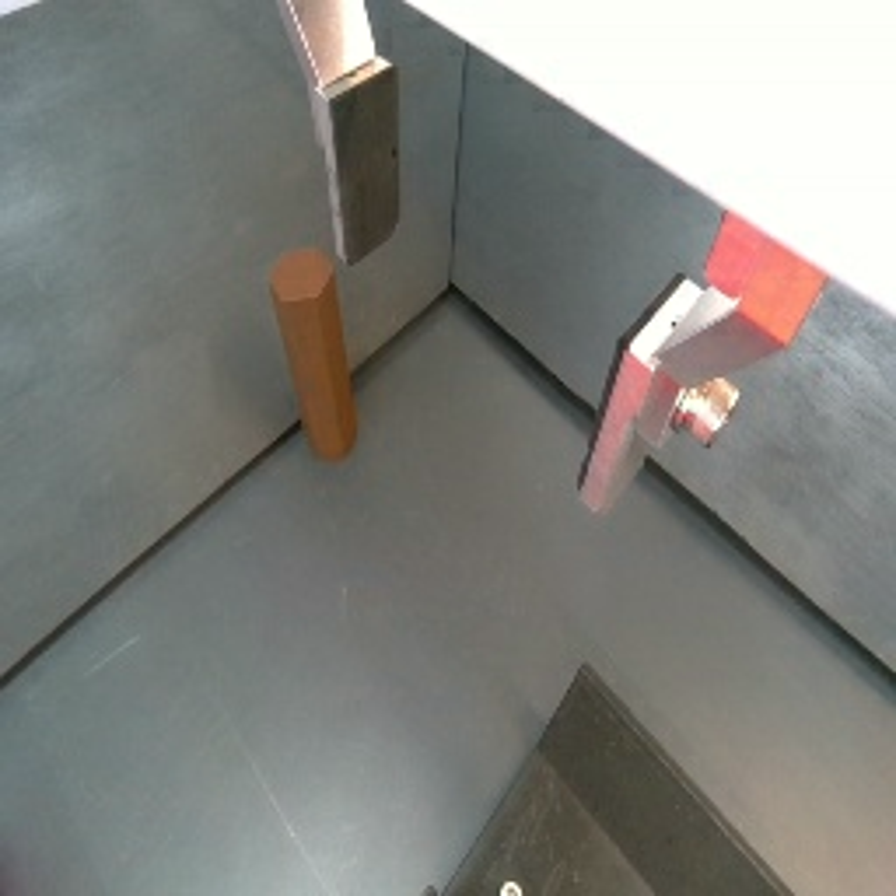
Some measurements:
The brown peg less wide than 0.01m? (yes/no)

No.

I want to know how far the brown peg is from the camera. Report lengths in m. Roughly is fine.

0.29m.

